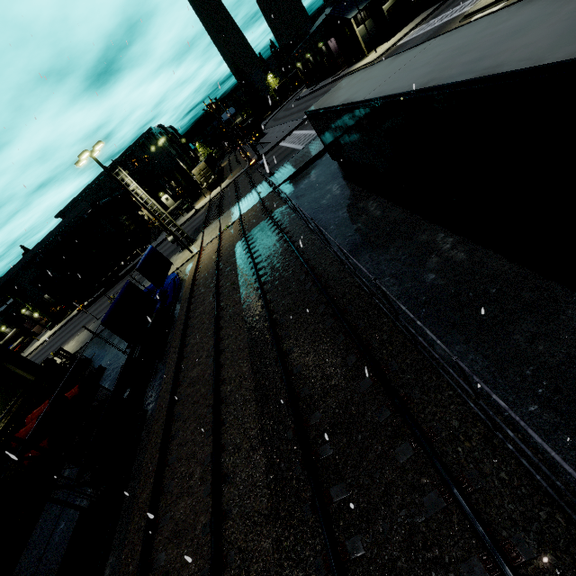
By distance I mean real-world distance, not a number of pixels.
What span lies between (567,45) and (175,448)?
1132cm

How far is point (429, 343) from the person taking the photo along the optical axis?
6.21 meters

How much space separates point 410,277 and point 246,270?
8.71 metres

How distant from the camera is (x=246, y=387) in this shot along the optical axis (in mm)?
8555

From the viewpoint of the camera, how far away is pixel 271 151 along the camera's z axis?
39656mm

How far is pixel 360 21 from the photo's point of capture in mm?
46875

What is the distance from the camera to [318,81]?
218 ft

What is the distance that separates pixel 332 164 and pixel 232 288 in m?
11.6

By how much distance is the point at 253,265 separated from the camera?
13859 mm

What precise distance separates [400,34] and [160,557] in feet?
181

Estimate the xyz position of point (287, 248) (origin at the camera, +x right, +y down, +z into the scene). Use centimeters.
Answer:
(-2, -181, 1334)

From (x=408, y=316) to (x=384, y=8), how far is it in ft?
205

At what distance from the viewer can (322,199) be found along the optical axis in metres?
16.1

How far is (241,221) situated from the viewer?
2159cm

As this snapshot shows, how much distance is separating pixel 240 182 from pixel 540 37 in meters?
35.6

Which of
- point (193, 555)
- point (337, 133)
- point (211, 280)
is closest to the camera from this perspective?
point (193, 555)

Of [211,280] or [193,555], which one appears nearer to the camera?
[193,555]

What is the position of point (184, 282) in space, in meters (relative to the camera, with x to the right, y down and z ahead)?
(-7.51, -0.42, 20.81)

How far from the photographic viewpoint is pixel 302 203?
663 inches

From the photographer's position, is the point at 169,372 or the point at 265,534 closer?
the point at 265,534

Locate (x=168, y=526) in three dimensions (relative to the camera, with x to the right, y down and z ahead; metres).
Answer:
(-2.77, 5.56, 6.70)

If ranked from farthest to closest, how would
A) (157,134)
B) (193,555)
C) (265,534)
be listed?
(157,134) > (193,555) > (265,534)

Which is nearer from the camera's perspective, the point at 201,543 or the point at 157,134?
the point at 201,543
